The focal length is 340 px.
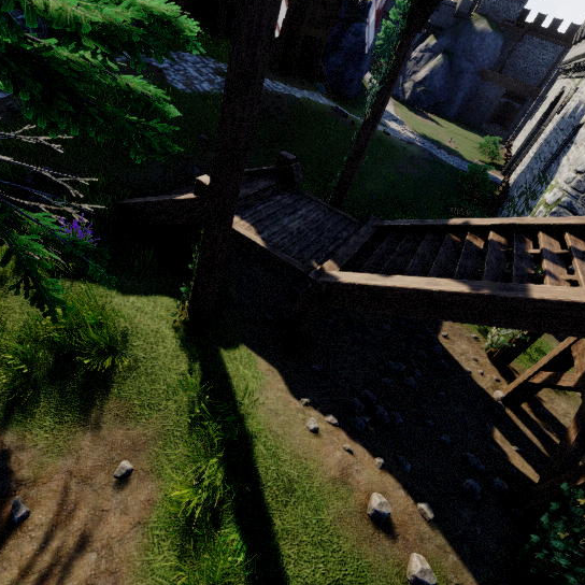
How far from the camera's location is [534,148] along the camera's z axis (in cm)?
2152

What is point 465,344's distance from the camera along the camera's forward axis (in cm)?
1022

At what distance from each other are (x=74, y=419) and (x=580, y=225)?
28.8ft

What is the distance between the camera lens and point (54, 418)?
15.2ft

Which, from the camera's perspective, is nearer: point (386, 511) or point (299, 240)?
point (386, 511)

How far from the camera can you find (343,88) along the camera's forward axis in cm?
3331

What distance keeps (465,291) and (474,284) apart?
25 cm

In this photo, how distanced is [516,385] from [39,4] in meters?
10.2

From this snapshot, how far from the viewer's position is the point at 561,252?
590cm

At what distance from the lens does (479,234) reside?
716 cm

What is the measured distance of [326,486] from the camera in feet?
15.0

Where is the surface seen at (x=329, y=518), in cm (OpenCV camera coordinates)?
(44, 276, 430)

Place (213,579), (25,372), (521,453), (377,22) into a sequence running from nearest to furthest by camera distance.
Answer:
1. (213,579)
2. (25,372)
3. (377,22)
4. (521,453)

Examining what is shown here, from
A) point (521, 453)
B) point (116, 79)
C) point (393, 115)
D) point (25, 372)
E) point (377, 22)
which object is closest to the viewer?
point (116, 79)

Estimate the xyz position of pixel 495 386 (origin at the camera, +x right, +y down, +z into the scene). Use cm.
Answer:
(520, 241, 917)

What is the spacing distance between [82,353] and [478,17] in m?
56.4

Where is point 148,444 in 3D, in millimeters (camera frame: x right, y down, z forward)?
(-1892, 1985, 4478)

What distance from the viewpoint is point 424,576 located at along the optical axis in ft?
13.8

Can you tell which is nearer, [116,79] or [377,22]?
[116,79]

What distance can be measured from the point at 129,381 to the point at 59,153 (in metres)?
6.41

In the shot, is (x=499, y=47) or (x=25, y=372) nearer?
(x=25, y=372)

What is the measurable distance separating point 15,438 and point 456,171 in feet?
92.2

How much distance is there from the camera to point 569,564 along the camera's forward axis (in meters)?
4.48
